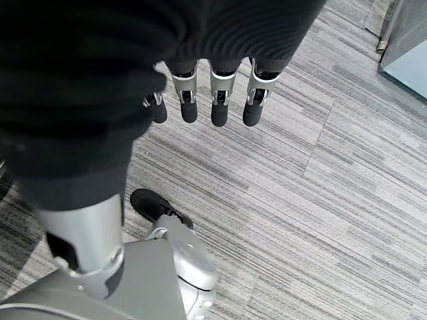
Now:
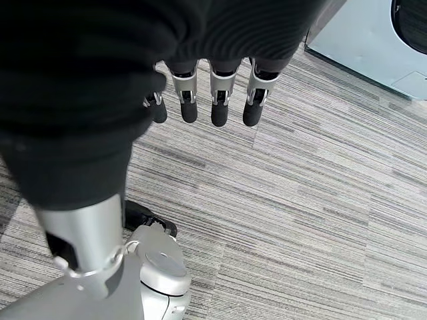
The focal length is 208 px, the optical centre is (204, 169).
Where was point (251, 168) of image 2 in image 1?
[298, 198]
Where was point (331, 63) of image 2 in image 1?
[407, 89]
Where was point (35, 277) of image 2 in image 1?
hidden
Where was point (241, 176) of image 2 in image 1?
[285, 205]
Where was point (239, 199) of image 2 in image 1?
[279, 230]
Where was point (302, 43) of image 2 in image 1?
[375, 63]
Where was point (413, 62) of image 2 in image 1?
out of view
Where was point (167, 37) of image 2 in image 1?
on the gripper
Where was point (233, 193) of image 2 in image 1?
[274, 223]
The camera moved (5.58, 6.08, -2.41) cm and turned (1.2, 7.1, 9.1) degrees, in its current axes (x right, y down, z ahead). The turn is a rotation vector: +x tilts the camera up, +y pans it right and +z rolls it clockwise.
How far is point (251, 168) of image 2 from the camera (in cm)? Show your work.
Match in image 1: (298, 198)
Lens distortion: small
Without the rotation = (298, 198) rotated by (-1.2, -7.1, -9.1) degrees = (272, 188)
Shift in x = 272 - 251 = 21 px
Pixels from centre = 272 - 204 = 68 px
Depth = (focal length * move right - pixels from centre * move ahead) / shift = (208 * 5.58 - 68 * (-2.41)) / 21 = (1160.64 - (-163.88)) / 21 = 1324.52 / 21 = 63.1 cm
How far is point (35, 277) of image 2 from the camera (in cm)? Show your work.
Match in image 1: hidden, so can't triangulate
Depth: about 46.4 cm
